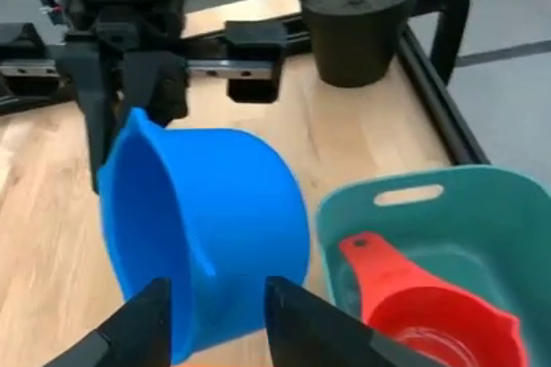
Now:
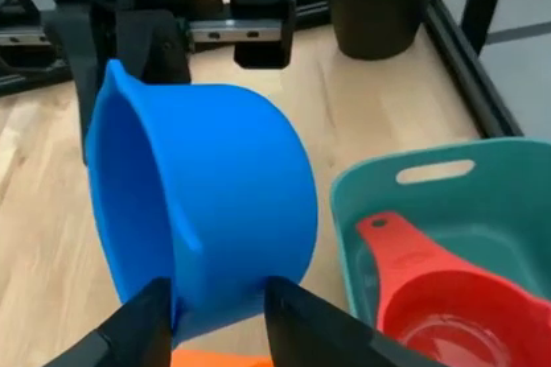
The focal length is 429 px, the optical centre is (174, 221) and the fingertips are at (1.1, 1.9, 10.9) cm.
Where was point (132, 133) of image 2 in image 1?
[147, 171]
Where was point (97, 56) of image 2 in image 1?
[103, 89]
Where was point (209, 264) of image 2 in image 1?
[220, 285]
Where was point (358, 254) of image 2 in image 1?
[341, 271]
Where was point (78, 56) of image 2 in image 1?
[87, 89]
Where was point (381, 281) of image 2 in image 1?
[362, 297]
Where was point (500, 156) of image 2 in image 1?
[467, 182]
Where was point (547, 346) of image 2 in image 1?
[511, 355]
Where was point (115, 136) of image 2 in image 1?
[132, 172]
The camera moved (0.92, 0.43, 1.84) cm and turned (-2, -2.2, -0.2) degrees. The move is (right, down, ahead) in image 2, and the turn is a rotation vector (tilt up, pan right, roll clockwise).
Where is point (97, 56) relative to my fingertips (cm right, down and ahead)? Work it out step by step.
Same point in image 1: (103, 89)
Lens distortion: small
With the camera's turn undone = (103, 89) rotated by (2, 2.2, 0.2) degrees = (120, 73)
Disparity in x = 120 - 97 = 23 px
Pixels from centre = 120 - 174 = -54 px
Depth = (focal length * move right - pixels from centre * move ahead) / disparity = (429 * 0.92 - (-54) * 1.84) / 23 = (394.68 - (-99.36)) / 23 = 494.04 / 23 = 21.5 cm
Right of the camera = (x - centre x) * depth / focal length = (97 - 174) * 21.5 / 429 = -3.9 cm
Down from the camera = (y - centre y) * depth / focal length = (56 - 221) * 21.5 / 429 = -8.3 cm
From the fingertips = (right, down, depth) - fingertips = (-3.9, -8.3, 21.5) - (1.1, 1.9, 10.9) = (-5.0, -10.2, 10.6) cm
Between the fingers? no
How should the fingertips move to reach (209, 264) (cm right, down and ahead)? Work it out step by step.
Same point in image 1: (220, 285)
Lens distortion: small
With the camera's turn undone = (220, 285) rotated by (2, 2.2, 0.2) degrees = (236, 270)
Disparity in x = 236 - 209 = 27 px
Pixels from centre = 236 - 174 = 62 px
Depth = (focal length * move right - pixels from centre * move ahead) / disparity = (429 * 0.92 - 62 * 1.84) / 27 = (394.68 - 114.08) / 27 = 280.6 / 27 = 10.4 cm
Right of the camera = (x - centre x) * depth / focal length = (209 - 174) * 10.4 / 429 = 0.8 cm
Down from the camera = (y - centre y) * depth / focal length = (264 - 221) * 10.4 / 429 = 1.0 cm
From the fingertips = (right, down, depth) - fingertips = (0.8, 1.0, 10.4) - (1.1, 1.9, 10.9) = (-0.3, -0.9, -0.5) cm
Between the fingers? yes
